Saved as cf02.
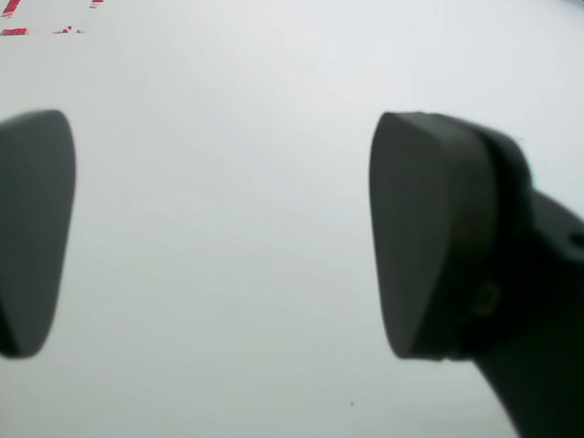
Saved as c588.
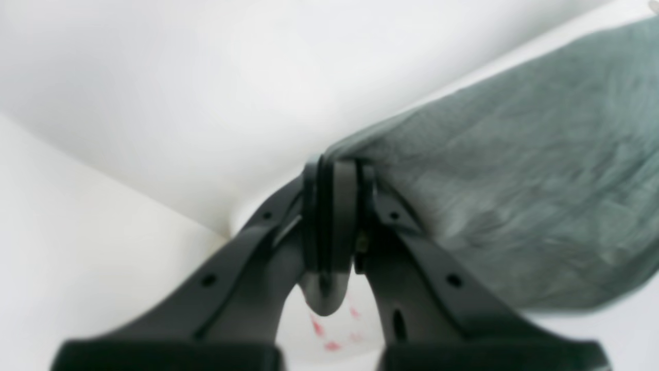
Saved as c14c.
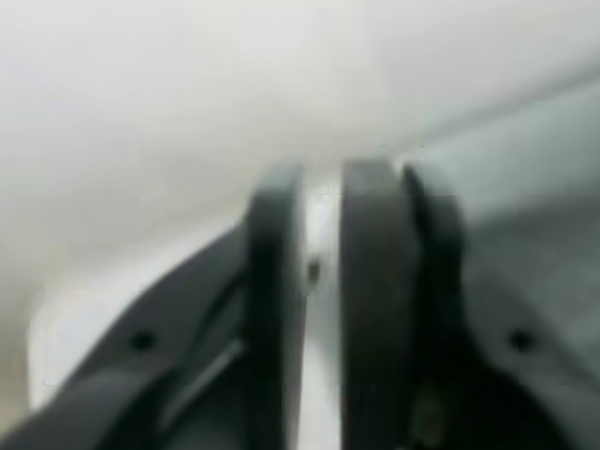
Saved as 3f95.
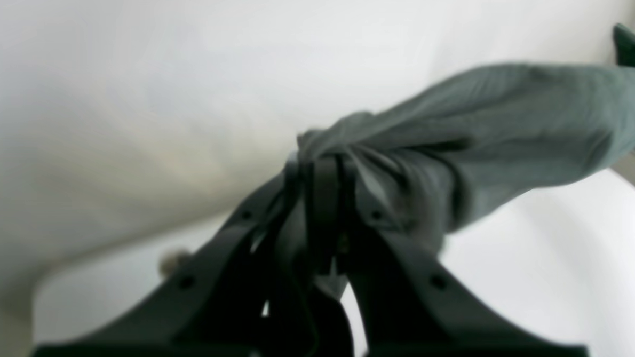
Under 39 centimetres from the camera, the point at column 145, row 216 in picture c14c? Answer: no
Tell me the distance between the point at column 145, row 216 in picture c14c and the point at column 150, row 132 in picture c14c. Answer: 9.1 centimetres
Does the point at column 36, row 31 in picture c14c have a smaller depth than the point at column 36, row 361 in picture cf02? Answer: no
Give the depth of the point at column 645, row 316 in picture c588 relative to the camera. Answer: 33.5 centimetres
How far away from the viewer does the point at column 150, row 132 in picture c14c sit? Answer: 63.9 centimetres
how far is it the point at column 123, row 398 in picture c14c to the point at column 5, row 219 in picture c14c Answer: 63.7 centimetres
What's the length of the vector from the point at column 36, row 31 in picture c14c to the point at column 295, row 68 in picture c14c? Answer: 18.5 centimetres
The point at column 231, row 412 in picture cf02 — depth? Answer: 23.3 centimetres
